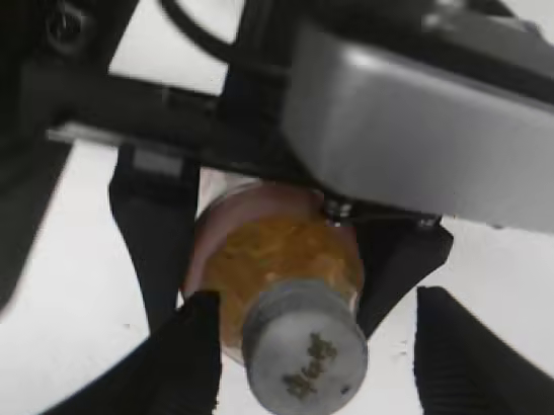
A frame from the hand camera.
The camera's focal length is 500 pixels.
(1) Any idea how wide the grey cap at (305, 343) is (millimeters)?
Solution: 27 mm
